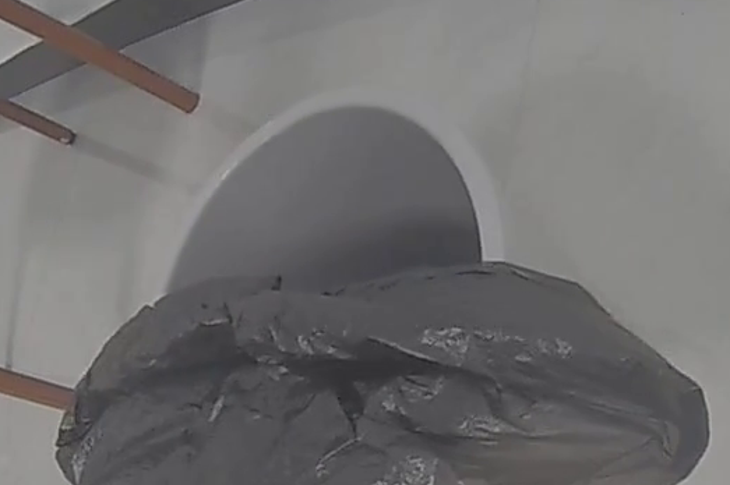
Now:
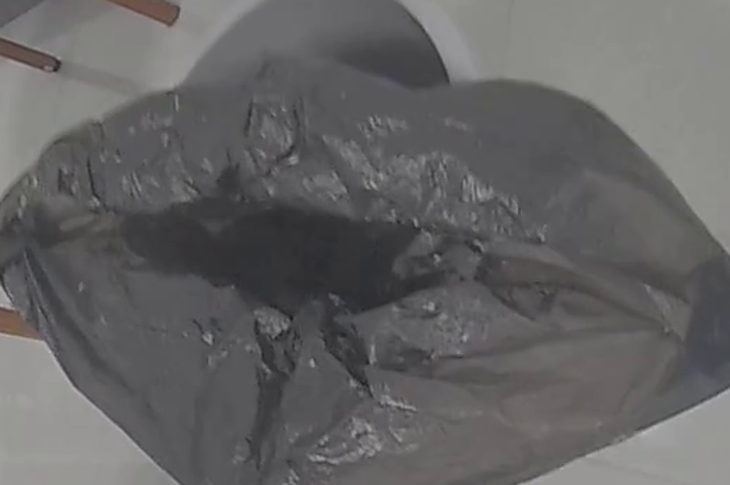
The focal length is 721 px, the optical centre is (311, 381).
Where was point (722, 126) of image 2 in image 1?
[702, 250]
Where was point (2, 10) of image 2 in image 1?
[22, 77]
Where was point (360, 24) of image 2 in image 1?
[390, 146]
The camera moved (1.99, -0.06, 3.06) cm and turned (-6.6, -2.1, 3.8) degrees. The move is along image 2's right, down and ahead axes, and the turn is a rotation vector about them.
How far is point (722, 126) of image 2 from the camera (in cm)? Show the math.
In image 1: (702, 250)
Lens distortion: too large to triangulate
Estimated depth ≈ 37.1 cm
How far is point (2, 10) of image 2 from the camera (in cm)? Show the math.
In image 1: (22, 77)
Lens distortion: too large to triangulate
Estimated depth ≈ 117.8 cm
